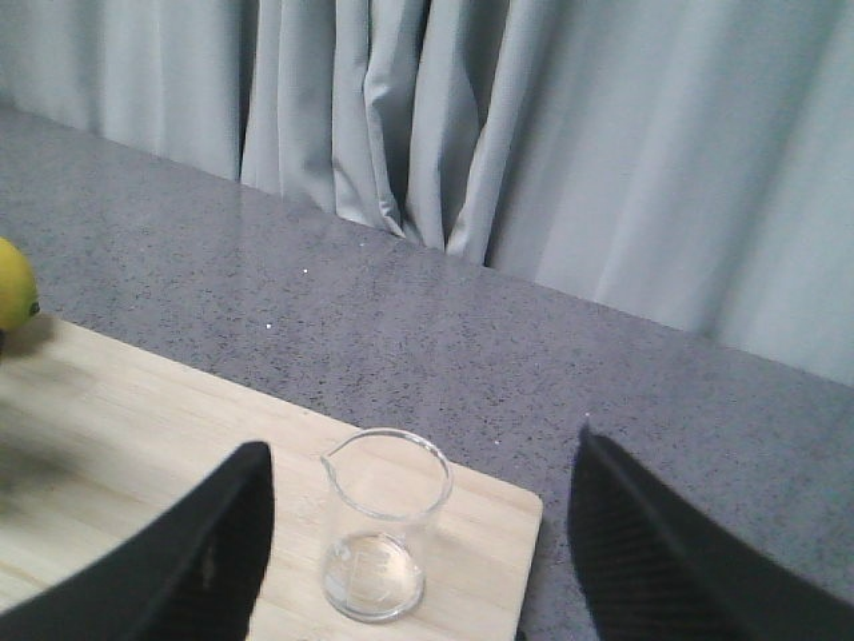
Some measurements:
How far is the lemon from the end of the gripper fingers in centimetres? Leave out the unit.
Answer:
32.3
